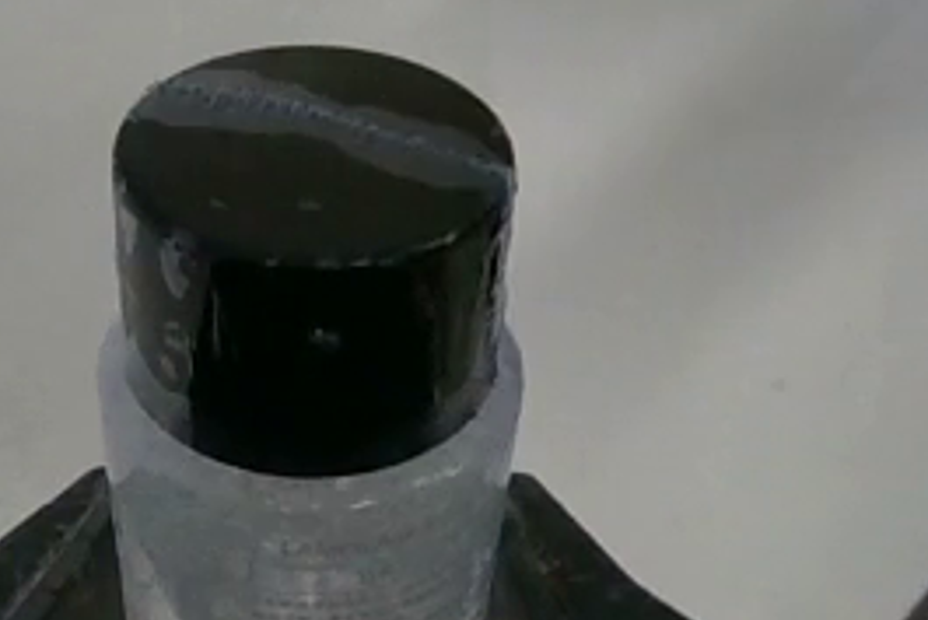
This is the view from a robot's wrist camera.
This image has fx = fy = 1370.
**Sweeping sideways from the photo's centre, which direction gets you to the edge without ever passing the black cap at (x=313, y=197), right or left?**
Right

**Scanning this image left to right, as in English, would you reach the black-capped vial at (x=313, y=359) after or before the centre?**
Before

